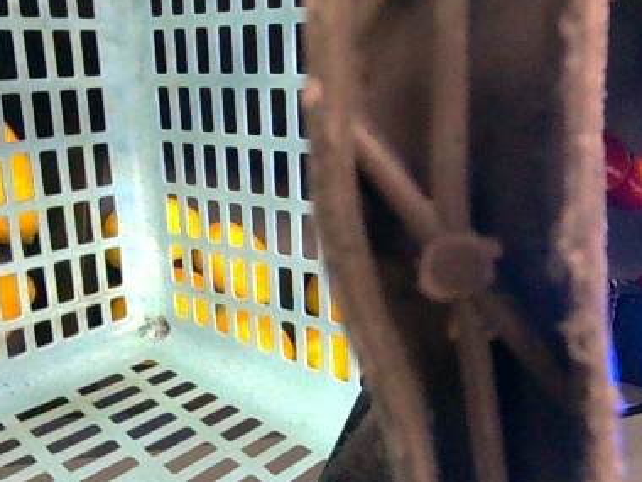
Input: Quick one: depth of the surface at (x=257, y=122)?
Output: 32.0 cm
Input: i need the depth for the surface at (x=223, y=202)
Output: 34.5 cm
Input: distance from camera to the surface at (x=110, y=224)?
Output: 36.2 cm
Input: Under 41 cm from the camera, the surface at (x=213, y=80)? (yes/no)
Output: Yes
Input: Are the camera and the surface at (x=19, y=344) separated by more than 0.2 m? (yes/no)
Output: Yes
